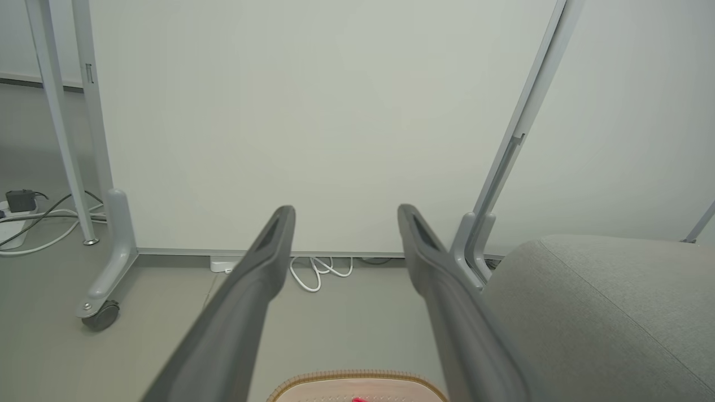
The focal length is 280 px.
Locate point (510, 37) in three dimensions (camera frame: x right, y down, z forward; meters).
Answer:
(0.366, -0.390, 0.635)

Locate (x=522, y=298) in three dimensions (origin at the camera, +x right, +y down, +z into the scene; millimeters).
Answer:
(334, 197, 556)

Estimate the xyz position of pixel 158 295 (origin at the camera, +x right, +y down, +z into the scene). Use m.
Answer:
(-0.493, 0.235, 0.673)

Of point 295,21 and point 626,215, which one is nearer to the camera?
point 295,21

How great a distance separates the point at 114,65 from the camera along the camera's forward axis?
50.2 centimetres

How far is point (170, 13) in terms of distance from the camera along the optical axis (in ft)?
1.59

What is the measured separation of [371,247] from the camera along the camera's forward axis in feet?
2.80

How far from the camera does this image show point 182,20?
0.49 meters

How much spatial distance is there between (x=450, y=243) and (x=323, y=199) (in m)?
0.46

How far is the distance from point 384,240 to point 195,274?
0.54 m

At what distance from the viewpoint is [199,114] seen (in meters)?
0.58

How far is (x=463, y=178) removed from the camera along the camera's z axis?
0.80 metres

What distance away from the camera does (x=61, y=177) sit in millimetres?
994

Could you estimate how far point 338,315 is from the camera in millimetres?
730

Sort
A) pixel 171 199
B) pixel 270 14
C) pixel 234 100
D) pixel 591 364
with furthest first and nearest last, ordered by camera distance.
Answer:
pixel 171 199 > pixel 234 100 > pixel 270 14 > pixel 591 364

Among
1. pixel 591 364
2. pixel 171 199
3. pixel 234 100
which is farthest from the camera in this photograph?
pixel 171 199

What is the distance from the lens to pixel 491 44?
0.63m

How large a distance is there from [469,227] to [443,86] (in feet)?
1.50

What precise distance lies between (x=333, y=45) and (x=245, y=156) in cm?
31.7

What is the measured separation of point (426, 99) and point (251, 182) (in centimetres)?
47.6

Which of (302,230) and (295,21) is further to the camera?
(302,230)

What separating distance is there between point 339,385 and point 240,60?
628 mm

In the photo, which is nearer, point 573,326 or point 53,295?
point 573,326
